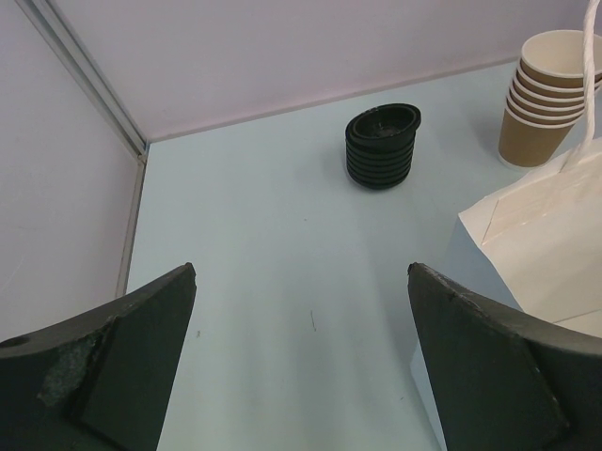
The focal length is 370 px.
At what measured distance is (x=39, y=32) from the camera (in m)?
0.492

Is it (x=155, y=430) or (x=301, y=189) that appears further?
(x=301, y=189)

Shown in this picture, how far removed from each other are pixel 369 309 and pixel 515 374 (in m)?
0.356

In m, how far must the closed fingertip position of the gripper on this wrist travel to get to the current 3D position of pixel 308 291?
0.305

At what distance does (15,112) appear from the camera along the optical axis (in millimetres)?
423

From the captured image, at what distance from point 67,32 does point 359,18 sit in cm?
42.8

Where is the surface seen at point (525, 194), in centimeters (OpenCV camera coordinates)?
(11.5, -1.8, 19.0)

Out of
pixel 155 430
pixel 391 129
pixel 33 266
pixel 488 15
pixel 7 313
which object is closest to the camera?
pixel 155 430

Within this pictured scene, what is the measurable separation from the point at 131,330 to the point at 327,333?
0.342 meters

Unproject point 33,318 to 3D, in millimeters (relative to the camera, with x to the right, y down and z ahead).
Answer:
(-290, 97, 389)

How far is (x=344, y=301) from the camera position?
0.434 meters

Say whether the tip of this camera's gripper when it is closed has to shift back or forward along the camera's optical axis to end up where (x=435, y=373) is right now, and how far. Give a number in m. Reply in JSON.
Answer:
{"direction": "back", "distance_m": 0.030}

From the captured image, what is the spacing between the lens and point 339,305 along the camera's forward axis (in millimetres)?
432

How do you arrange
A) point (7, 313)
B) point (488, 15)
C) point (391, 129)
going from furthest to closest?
point (488, 15), point (391, 129), point (7, 313)

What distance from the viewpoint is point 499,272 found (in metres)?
0.151

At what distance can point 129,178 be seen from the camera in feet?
2.110

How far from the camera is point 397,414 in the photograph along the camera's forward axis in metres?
0.358

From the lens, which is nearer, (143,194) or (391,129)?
(391,129)

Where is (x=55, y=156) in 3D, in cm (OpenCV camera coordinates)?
(-32.4, -9.4, 47.4)

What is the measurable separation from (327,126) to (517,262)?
0.416 m

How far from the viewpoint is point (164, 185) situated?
596 mm

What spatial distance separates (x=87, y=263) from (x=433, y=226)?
461 mm

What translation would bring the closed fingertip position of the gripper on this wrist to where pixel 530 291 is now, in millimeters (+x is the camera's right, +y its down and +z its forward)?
(200, 38, 170)

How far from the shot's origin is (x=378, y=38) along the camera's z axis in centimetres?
59.7

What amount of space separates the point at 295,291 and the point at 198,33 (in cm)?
41.6

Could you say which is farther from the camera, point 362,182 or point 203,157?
point 203,157

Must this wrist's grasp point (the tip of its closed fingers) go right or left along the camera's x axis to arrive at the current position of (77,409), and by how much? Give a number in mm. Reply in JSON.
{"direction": "left", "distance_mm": 43}
